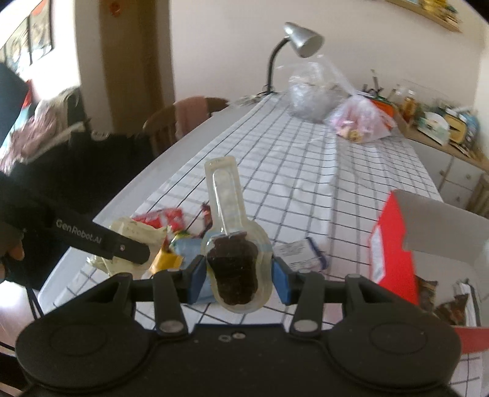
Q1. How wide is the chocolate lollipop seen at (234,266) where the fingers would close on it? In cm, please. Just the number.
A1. 2.7

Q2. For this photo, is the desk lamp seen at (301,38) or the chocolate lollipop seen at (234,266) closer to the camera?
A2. chocolate lollipop

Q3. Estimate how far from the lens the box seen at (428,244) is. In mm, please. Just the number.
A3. 302

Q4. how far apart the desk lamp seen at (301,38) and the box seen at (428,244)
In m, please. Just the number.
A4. 0.826

